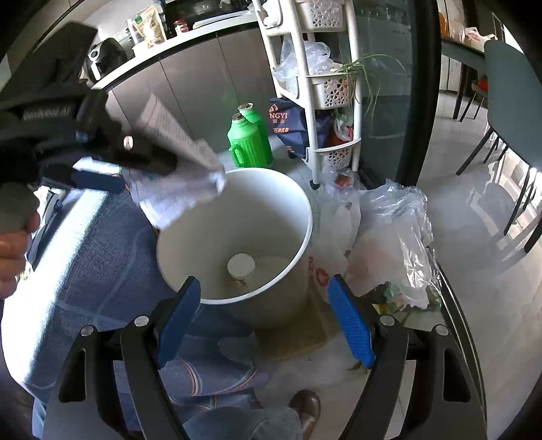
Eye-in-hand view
If I'm looking through this camera, how far away is the spot at pixel (241, 89)?
Answer: About 0.909 meters.
In this picture, how far from the camera is the spot at pixel (164, 161)?
Answer: About 0.105 meters.
i need the depth for the spot at pixel (150, 193)
Answer: About 0.129 meters.
How big is the depth gap between the spot at pixel (399, 185) and the spot at pixel (403, 334)?
Answer: About 0.506 meters.
